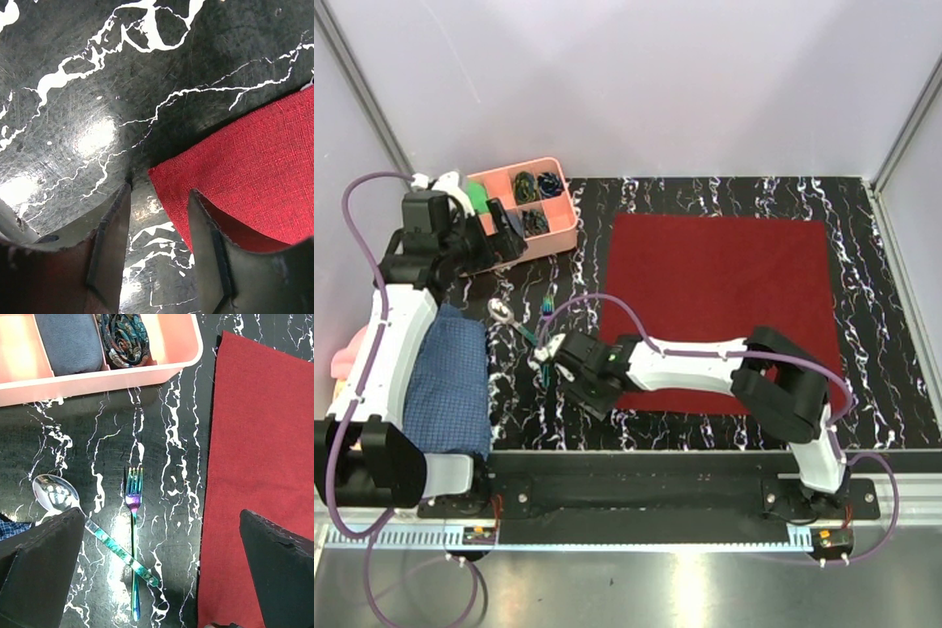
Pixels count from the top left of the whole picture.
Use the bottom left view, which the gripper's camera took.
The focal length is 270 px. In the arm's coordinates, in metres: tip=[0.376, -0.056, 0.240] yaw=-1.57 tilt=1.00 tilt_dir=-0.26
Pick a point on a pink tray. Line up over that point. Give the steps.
Pink tray: pixel (84, 382)
Going straight down, the gripper lands at: (101, 506)
Offset right in the picture ≈ -0.034 m
Offset up in the picture ≈ 0.140 m
Picture right, in the arm's axes = (cos(yaw), sin(yaw)) = (cos(-1.57), sin(-1.57)) = (0.001, -1.000)
Picture up, in the arm's axes = (-sin(yaw), cos(yaw)) = (1.000, 0.001)
Move = offset right × picture right + offset up × picture up = -0.034 × (0.001, -1.000) + 0.140 × (1.000, 0.001) = (0.140, 0.034) m
Goal = tip + move = (0.376, -0.056) + (0.140, 0.034) = (0.516, -0.022) m
Length of the move = √(0.140² + 0.034²) = 0.144 m
Lined up before the move (within 0.02 m)? 0.144 ≥ 0.02, so no
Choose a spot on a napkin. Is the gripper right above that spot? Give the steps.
Napkin: pixel (288, 450)
Going straight down, the gripper lands at: (101, 506)
Offset right in the picture ≈ 0.328 m
Offset up in the picture ≈ 0.103 m
Picture right, in the arm's axes = (cos(yaw), sin(yaw)) = (cos(-1.57), sin(-1.57)) = (0.001, -1.000)
Picture up, in the arm's axes = (-sin(yaw), cos(yaw)) = (1.000, 0.001)
Move = offset right × picture right + offset up × picture up = 0.328 × (0.001, -1.000) + 0.103 × (1.000, 0.001) = (0.103, -0.328) m
Goal = tip + move = (0.376, -0.056) + (0.103, -0.328) = (0.479, -0.384) m
Length of the move = √(0.103² + (-0.328)²) = 0.344 m
Lined up (within 0.02 m)? 0.344 ≥ 0.02, so no
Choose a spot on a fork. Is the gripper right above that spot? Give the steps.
Fork: pixel (133, 540)
Going straight down, the gripper lands at: (101, 506)
Offset right in the picture ≈ 0.045 m
Offset up in the picture ≈ -0.047 m
Picture right, in the arm's axes = (cos(yaw), sin(yaw)) = (cos(-1.57), sin(-1.57)) = (0.001, -1.000)
Picture up, in the arm's axes = (-sin(yaw), cos(yaw)) = (1.000, 0.001)
Move = offset right × picture right + offset up × picture up = 0.045 × (0.001, -1.000) + (-0.047) × (1.000, 0.001) = (-0.047, -0.045) m
Goal = tip + move = (0.376, -0.056) + (-0.047, -0.045) = (0.329, -0.101) m
Length of the move = √((-0.047)² + (-0.045)²) = 0.065 m
Lined up (within 0.02 m)? 0.065 ≥ 0.02, so no
